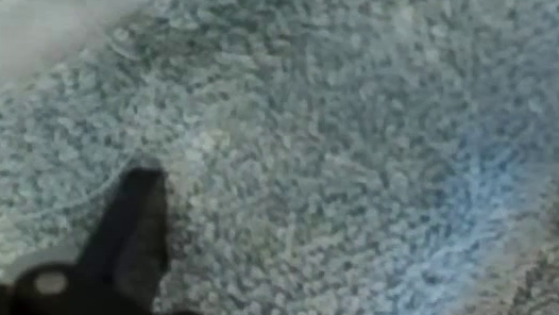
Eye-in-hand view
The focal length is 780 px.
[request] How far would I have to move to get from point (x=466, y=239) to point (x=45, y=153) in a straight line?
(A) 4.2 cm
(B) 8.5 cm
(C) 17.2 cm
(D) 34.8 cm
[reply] B
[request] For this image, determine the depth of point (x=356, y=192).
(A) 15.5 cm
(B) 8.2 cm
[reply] A
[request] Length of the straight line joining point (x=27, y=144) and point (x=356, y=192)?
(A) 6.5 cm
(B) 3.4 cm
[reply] A
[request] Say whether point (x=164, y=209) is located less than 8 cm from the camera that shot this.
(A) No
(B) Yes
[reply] A
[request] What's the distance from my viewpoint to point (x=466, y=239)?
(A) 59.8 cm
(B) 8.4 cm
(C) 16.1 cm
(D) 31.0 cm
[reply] C
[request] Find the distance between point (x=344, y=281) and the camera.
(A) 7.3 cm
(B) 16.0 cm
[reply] B
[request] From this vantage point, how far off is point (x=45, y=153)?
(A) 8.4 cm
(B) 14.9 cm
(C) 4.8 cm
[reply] B
